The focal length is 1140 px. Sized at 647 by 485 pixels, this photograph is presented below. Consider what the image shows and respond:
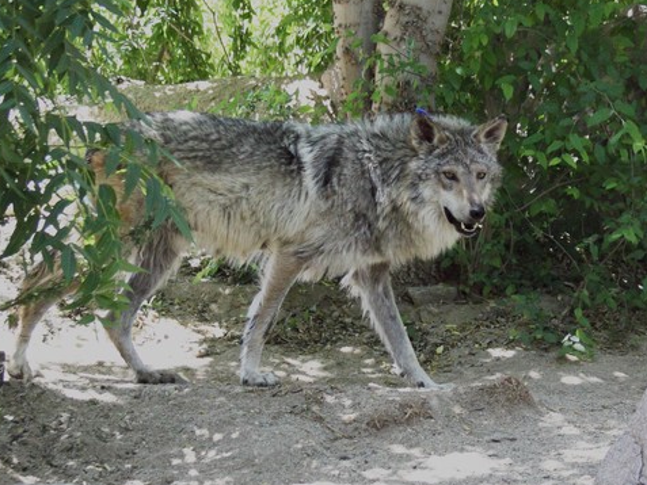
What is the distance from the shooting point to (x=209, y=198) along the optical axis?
257 inches

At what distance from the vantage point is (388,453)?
17.2 feet

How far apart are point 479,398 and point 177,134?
88.8 inches

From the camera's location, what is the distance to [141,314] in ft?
25.7

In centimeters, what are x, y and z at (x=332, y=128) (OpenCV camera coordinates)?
(6, -69, 683)

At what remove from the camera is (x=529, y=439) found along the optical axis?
5411mm

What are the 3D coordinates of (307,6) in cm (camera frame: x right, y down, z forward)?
(-12, -177, 855)

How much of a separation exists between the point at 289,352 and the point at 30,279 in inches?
74.6

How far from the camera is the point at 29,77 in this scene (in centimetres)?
340

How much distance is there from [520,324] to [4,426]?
3.51 metres

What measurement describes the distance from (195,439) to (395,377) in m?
1.79

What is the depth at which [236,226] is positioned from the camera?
6.64 meters

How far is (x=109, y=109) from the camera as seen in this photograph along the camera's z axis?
423 cm

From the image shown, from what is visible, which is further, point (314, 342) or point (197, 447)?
point (314, 342)

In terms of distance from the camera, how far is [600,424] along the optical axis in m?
5.70

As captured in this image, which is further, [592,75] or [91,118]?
[91,118]

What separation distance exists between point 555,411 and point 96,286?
2927mm

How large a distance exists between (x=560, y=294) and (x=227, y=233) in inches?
98.8

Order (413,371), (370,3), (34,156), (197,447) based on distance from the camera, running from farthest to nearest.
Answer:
(370,3) > (413,371) > (197,447) > (34,156)

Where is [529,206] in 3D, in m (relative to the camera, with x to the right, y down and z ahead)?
(1.39, -0.24, 7.67)

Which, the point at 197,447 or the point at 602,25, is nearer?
the point at 197,447

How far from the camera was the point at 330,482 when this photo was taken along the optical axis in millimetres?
4862

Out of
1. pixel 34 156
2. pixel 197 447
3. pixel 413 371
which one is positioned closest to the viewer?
pixel 34 156
